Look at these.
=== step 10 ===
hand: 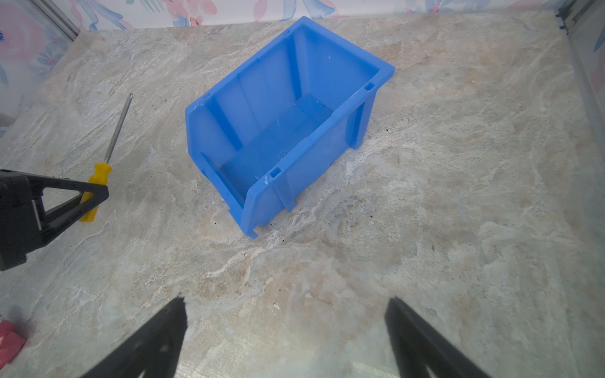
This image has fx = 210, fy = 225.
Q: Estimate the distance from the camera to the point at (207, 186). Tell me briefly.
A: The point at (207, 186) sits about 352 millimeters away.
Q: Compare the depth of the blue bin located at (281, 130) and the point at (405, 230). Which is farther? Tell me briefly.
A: I'd go with the blue bin located at (281, 130).
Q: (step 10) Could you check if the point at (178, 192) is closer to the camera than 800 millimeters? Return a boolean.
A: true
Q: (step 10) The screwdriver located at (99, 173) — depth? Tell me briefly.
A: Estimated at 259 millimeters.
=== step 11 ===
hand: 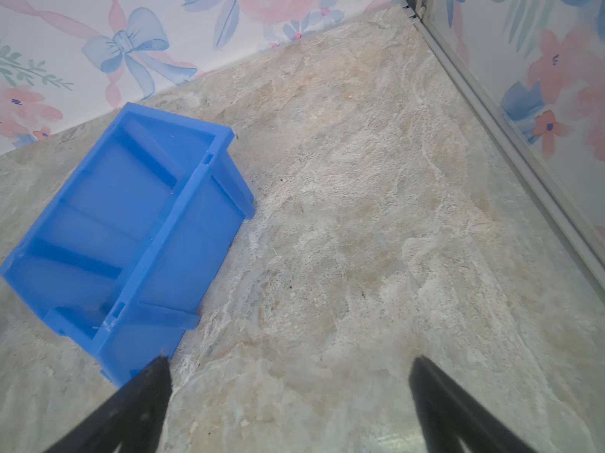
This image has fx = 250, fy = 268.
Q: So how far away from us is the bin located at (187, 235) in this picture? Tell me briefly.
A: 234 millimeters or so.
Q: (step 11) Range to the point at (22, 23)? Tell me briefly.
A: I'd estimate 369 millimeters.
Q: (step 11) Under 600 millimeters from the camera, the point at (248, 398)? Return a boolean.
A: true
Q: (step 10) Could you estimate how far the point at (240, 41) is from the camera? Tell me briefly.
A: About 477 millimeters.
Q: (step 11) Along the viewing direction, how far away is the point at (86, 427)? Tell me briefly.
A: Its depth is about 61 millimeters.
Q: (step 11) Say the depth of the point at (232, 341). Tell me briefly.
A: 275 millimeters or so.
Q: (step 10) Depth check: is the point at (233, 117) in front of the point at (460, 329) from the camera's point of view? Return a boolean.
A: false
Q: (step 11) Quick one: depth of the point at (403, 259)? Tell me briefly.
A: About 274 millimeters from the camera.
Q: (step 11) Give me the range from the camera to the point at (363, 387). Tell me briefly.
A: It's about 238 millimeters away.
